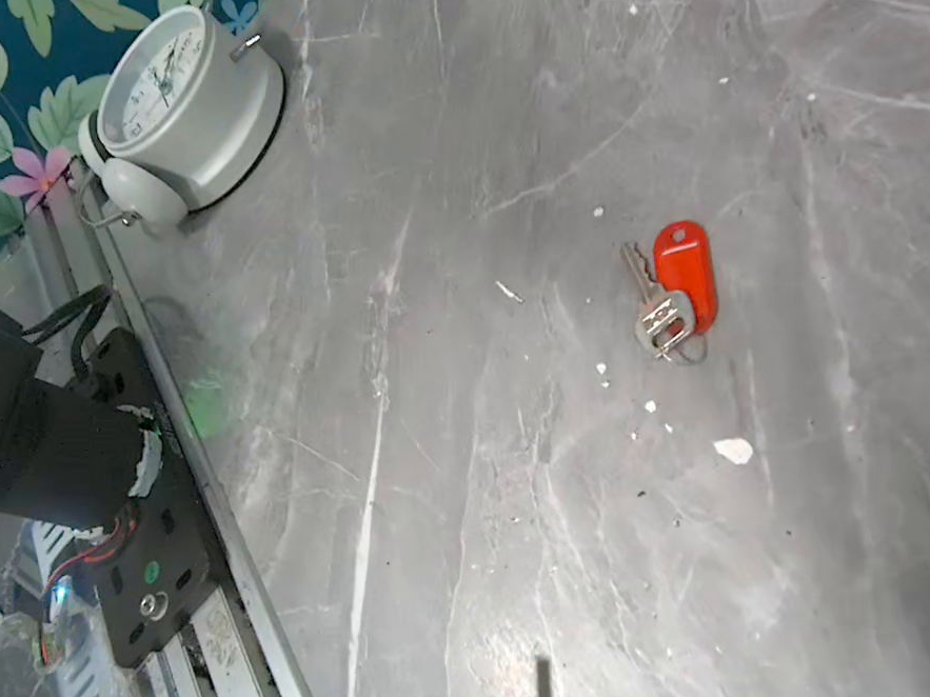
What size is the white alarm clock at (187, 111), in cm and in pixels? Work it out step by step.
True span: about 11.6 cm
Endpoints: (133, 209), (231, 34)
Span in the image = sqrt((231 - 133)^2 + (209 - 34)^2) = 201 px
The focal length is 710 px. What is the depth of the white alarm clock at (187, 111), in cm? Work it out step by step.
Distance from the camera = focal length * true span / span in the image = 710 * 11.6 / 201 = 41.0 cm
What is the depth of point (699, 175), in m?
0.291
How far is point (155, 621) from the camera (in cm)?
33.9
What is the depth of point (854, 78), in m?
0.273
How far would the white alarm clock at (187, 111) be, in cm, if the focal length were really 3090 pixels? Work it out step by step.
Distance from the camera = focal length * true span / span in the image = 3090 * 11.6 / 201 = 178.3 cm
